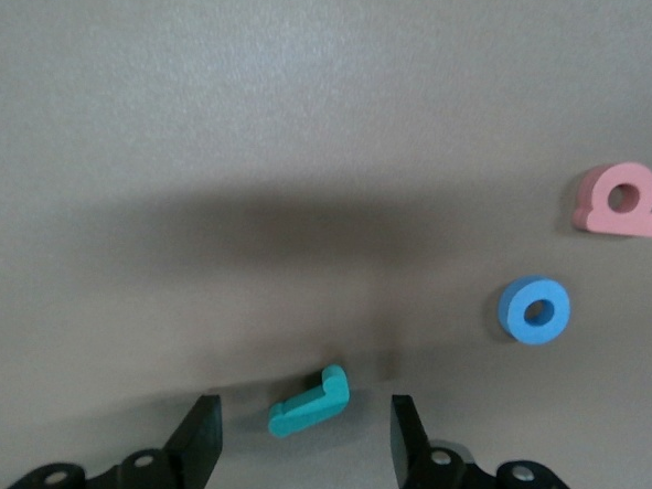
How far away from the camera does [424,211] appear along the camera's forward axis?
0.484 feet

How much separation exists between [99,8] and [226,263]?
85mm

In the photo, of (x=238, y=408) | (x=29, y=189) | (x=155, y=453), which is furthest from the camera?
(x=238, y=408)

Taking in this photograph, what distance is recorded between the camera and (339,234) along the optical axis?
14.7 centimetres

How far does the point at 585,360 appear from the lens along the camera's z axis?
16.5cm

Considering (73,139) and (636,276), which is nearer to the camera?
(73,139)

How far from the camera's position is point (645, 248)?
15.7 cm

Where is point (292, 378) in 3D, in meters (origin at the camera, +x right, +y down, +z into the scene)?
(-0.012, 0.049, 0.157)

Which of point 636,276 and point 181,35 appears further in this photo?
point 636,276

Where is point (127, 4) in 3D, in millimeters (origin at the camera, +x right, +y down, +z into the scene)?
(-59, -71, 128)

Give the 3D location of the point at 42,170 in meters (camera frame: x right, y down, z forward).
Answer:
(-0.089, -0.023, 0.135)

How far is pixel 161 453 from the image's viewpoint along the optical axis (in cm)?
11.5

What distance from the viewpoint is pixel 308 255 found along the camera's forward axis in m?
0.147

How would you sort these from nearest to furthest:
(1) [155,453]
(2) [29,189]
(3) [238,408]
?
(1) [155,453]
(2) [29,189]
(3) [238,408]

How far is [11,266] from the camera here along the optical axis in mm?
140

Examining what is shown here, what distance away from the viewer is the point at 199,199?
0.141m

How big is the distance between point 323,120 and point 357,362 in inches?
3.41

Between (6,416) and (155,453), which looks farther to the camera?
(6,416)

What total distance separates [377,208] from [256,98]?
0.173 feet

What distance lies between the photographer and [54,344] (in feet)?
0.482

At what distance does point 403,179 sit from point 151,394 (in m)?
0.118

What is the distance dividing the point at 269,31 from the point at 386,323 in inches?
4.12

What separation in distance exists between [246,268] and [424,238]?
2.46 inches
